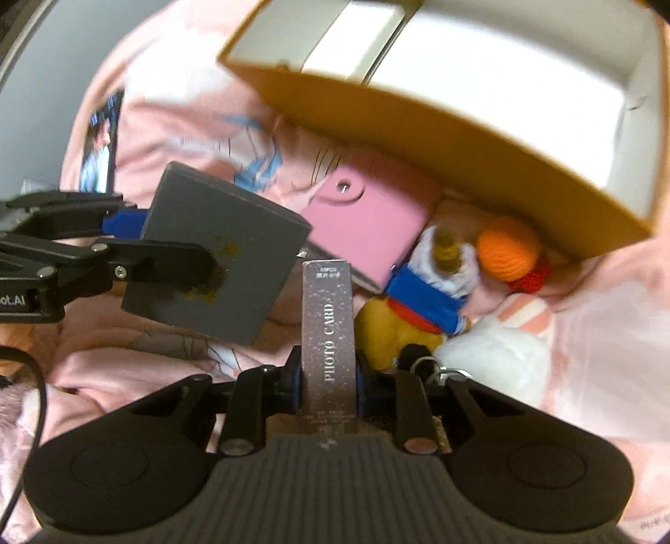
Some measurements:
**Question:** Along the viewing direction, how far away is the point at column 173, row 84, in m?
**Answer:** around 0.227 m

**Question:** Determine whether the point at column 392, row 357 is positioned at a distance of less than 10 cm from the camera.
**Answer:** no

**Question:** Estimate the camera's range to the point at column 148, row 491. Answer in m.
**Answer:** around 0.041 m

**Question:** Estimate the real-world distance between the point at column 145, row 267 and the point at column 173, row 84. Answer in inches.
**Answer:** around 8.8 in

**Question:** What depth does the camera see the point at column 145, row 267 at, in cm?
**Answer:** around 11.4 cm

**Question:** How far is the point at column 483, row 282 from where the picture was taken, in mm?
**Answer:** around 208 mm

